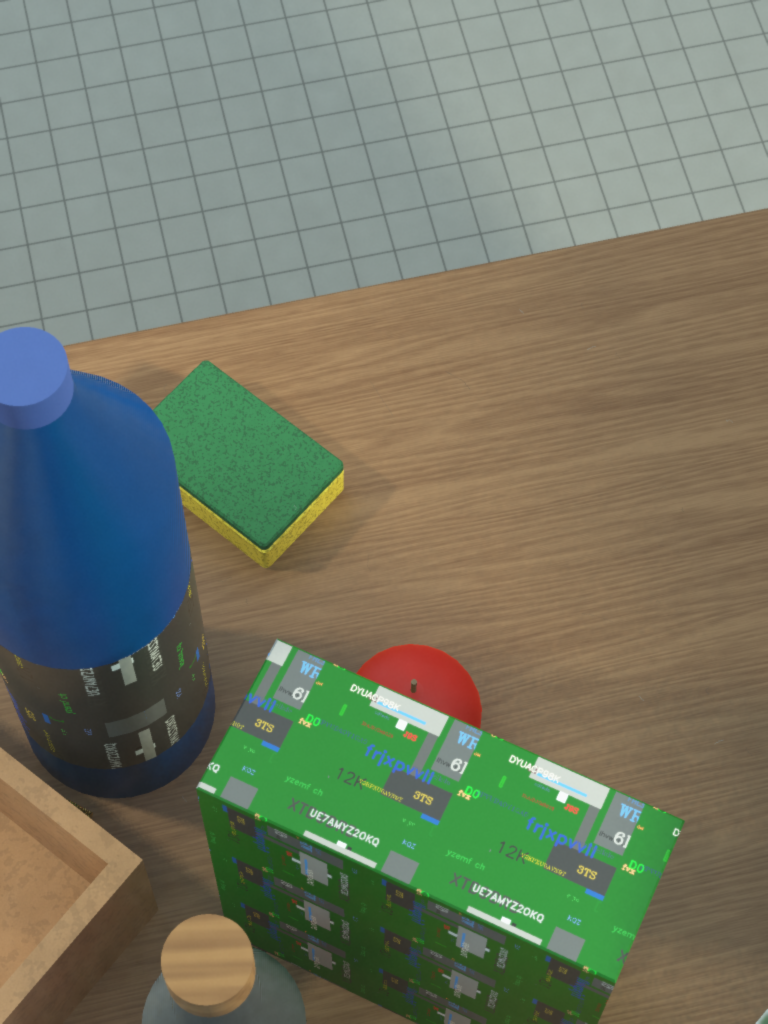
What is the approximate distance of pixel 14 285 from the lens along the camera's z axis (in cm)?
183.1

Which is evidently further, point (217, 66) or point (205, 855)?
point (217, 66)

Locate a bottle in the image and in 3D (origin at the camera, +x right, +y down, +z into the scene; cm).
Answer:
(95, 579), at (-10.2, 2.4, 74.5)

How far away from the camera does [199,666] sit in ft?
2.94

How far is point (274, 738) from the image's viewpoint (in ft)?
2.48

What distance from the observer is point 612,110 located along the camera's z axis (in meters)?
1.92

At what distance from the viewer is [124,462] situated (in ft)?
2.41

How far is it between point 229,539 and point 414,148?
0.96 meters

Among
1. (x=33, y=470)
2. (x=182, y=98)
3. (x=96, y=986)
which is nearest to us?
(x=33, y=470)

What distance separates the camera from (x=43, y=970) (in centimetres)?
84.0

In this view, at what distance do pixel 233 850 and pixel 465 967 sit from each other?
0.320 ft

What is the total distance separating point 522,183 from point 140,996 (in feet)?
3.67

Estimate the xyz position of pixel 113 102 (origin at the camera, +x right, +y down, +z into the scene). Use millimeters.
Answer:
(-246, -373, 1919)

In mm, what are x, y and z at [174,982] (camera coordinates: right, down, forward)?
(-68, 152, 682)

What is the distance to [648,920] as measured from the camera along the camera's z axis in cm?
92.8

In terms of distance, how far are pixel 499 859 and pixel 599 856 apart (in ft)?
0.12

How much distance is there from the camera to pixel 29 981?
2.750ft

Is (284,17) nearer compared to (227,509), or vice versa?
(227,509)
